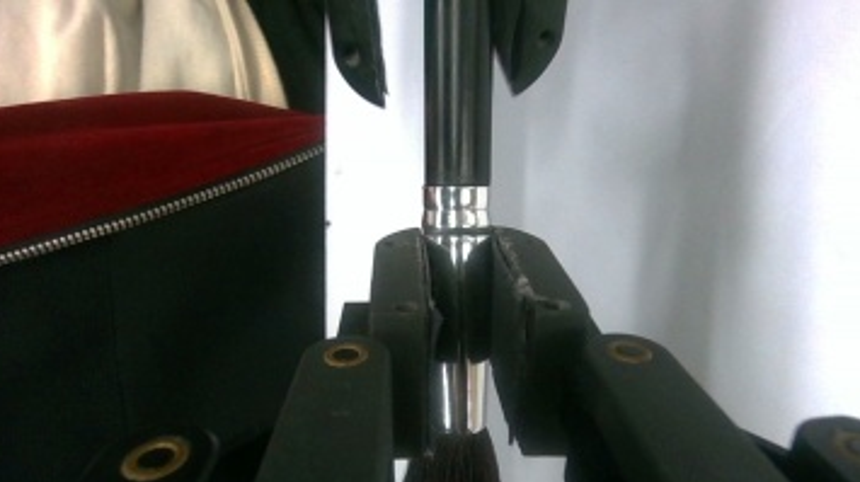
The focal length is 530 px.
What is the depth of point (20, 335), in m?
0.178
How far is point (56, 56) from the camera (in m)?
0.198
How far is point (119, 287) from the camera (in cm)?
19.0
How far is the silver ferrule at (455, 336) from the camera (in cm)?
9.1
